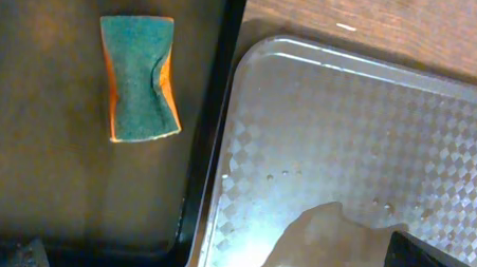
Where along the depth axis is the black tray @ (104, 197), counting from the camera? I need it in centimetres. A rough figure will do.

Looks like 29 centimetres.

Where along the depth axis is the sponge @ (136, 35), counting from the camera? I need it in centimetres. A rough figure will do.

Looks like 25 centimetres.

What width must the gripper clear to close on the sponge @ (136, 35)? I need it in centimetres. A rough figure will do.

My estimate is 5 centimetres.

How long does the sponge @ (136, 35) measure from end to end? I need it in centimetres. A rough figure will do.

It comes to about 9 centimetres.

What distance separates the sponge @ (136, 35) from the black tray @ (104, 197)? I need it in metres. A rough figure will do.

About 0.14 metres, straight-line.

